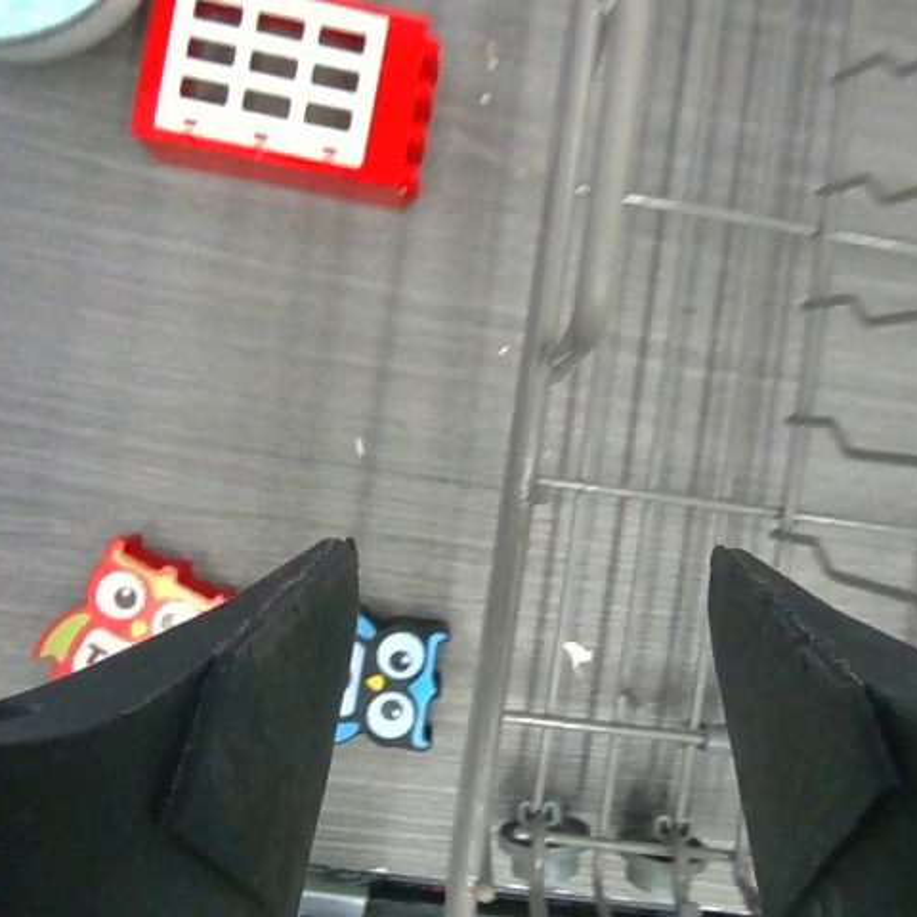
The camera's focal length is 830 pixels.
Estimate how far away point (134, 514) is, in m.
0.319
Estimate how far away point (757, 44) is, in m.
0.346
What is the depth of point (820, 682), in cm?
9.0
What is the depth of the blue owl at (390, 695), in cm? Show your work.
True size ≈ 4.8 cm
Edges: (382, 745), (403, 618)
Size in pixels = sqrt((403 - 382)^2 + (745 - 618)^2) = 129 px
Depth = focal length * true size / size in pixels = 830 * 4.8 / 129 = 30.9 cm
